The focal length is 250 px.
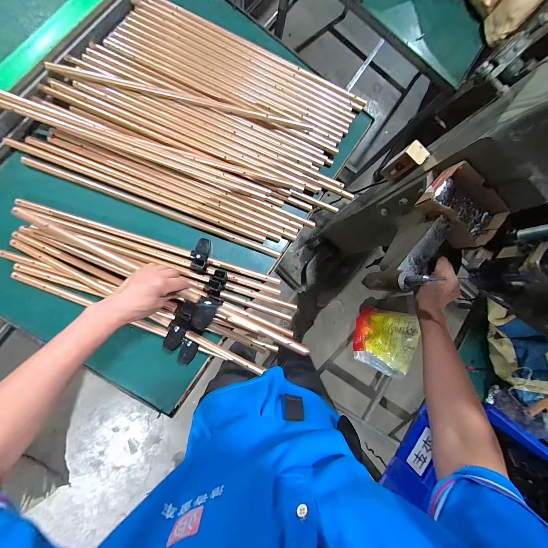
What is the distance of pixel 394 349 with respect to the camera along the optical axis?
4.095 ft

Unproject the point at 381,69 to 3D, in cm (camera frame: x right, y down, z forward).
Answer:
(63.8, -121.7, 147.0)

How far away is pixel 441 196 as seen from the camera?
1.621ft

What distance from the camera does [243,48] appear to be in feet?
2.012

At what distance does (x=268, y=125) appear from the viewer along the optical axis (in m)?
0.608

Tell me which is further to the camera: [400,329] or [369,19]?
[400,329]

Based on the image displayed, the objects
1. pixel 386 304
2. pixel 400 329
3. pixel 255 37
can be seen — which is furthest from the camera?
pixel 386 304

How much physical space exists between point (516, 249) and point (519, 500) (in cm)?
25.3

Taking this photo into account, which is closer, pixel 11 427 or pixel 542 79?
pixel 11 427

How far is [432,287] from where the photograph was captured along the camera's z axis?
473 millimetres

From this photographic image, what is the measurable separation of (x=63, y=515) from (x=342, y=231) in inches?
70.66

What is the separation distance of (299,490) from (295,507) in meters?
0.019

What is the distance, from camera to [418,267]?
0.460 meters

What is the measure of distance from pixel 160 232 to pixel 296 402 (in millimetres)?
481

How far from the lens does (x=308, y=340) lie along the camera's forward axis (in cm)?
136.0

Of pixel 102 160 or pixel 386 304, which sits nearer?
pixel 102 160

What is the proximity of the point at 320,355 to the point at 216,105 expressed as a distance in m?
1.217

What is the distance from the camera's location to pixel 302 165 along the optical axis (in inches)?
24.01

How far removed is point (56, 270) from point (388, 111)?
182.3 cm

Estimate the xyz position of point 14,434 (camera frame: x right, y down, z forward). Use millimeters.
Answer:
(-269, 167, 257)

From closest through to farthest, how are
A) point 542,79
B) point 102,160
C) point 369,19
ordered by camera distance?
1. point 542,79
2. point 102,160
3. point 369,19

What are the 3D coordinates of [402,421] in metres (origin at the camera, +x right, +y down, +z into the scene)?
(0.685, 0.788, 1.321)

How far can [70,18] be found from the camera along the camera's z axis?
20.50 inches
